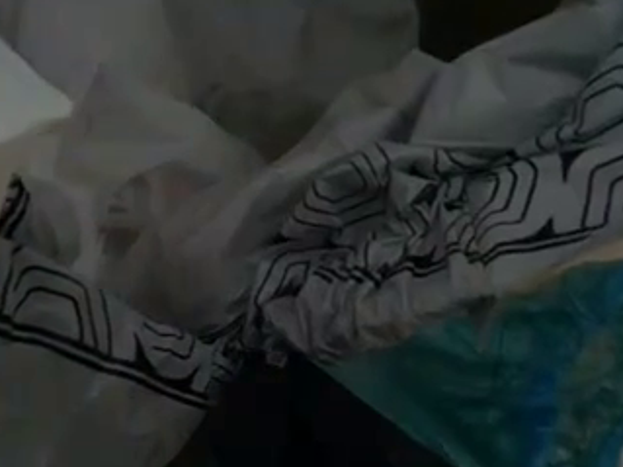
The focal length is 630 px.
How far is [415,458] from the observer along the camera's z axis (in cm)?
6.9

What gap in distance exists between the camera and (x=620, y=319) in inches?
13.65

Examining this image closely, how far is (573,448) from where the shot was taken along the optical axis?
33.4 cm

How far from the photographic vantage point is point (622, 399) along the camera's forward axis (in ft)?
1.126

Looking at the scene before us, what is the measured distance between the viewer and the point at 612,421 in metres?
0.341
